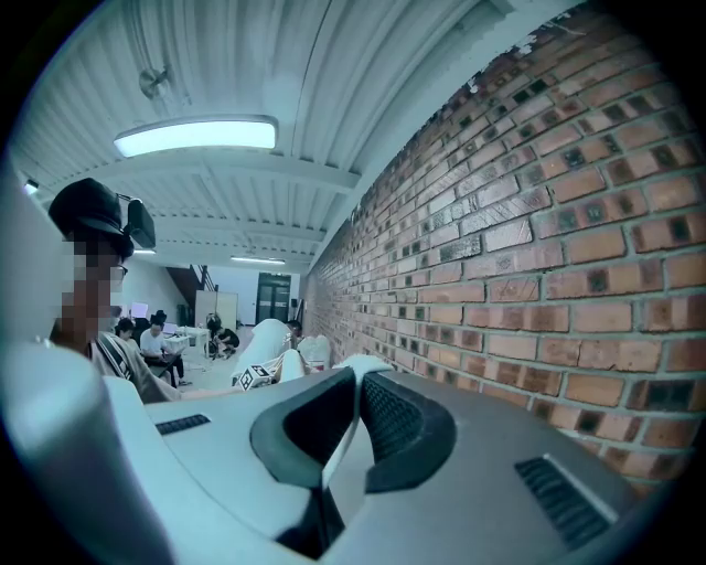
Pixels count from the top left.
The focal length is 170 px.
Is the camera closer to the spot at pixel (244, 241) than to the spot at pixel (268, 234)?
No
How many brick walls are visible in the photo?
One brick wall.
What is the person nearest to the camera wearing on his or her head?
The person nearest to the camera is wearing a black cap with a dark device attached to the front.
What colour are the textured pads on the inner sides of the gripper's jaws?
The textured pads on the gripper's jaws are black.
The spot at pixel (342, 236) is how far from the camera? No need to be exact.
1.6 m
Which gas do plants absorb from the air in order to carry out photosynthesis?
Plants absorb carbon dioxide from the air in order to carry out photosynthesis.
Which one is less deep in the scene, the dark doorway at pixel (271, 295) or the spot at pixel (342, 227)?
The spot at pixel (342, 227)
What distance separates the spot at pixel (323, 353) from the camera? No need to be exact.
1.4 m
